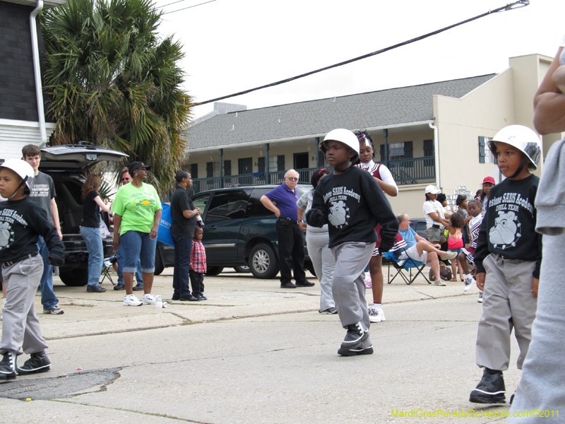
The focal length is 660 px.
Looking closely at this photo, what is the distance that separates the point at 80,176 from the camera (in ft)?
38.1

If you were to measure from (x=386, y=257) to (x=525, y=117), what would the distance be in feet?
76.6

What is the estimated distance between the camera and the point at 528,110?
107ft

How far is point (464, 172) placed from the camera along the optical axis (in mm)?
30250

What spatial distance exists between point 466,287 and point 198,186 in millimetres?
28270

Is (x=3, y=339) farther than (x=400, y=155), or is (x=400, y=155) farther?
(x=400, y=155)

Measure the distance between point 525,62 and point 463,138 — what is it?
607 cm

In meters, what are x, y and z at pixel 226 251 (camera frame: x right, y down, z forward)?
(-1.18, 0.82, 13.87)

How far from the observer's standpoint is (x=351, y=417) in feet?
12.0

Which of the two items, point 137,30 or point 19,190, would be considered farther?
point 137,30

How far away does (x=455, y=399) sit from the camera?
13.2 ft

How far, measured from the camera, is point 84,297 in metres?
10.1

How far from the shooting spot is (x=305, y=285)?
1184 centimetres

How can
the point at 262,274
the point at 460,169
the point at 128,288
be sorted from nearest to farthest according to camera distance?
the point at 128,288, the point at 262,274, the point at 460,169

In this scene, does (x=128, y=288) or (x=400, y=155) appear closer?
(x=128, y=288)

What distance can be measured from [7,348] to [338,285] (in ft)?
8.47

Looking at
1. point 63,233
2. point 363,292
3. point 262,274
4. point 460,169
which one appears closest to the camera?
point 363,292

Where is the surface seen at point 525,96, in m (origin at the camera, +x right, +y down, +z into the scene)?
(11.99, -5.69, 32.62)

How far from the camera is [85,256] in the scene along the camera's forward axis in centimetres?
1089

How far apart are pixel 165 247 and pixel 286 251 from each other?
3.83 m

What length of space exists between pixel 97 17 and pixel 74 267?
694cm

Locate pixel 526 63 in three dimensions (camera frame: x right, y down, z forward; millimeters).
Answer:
(12048, -7305, 32688)

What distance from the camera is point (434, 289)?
11633 mm
